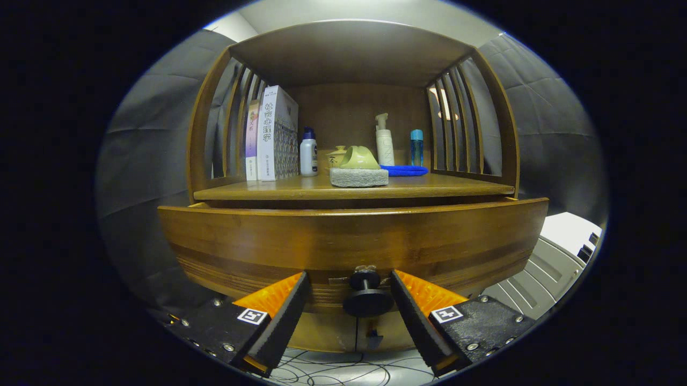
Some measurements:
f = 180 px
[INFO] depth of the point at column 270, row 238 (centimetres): 14
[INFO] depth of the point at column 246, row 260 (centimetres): 14
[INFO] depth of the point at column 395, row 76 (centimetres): 41
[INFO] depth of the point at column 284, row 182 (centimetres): 30
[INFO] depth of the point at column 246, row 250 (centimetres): 14
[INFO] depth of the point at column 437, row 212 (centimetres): 13
